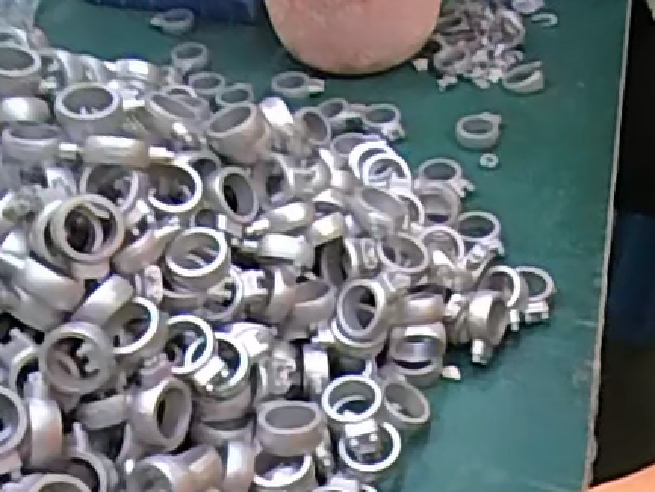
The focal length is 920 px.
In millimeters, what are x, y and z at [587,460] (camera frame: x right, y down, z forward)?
(111, 92, 383)

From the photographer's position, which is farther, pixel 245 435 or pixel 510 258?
pixel 510 258

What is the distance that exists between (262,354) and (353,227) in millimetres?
86

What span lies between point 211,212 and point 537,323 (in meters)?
0.16

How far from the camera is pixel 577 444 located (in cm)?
38.8

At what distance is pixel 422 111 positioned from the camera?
589 millimetres

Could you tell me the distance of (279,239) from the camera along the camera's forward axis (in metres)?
0.41

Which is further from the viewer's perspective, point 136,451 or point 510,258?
point 510,258

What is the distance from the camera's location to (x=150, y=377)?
35.1 centimetres

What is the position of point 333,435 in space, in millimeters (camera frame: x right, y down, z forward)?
(3, 78, 377)

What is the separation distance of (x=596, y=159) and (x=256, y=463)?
298mm

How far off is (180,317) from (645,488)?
0.616 ft

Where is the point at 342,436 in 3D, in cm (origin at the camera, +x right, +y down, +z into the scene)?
(0.7, 7.8, 37.2)

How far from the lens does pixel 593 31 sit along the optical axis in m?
0.65

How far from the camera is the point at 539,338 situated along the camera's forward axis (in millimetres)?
435

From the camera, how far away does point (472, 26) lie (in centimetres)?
65.1

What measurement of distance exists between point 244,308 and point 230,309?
12mm

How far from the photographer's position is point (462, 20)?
0.66m

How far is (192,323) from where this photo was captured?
376 millimetres

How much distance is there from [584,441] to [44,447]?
0.721 ft
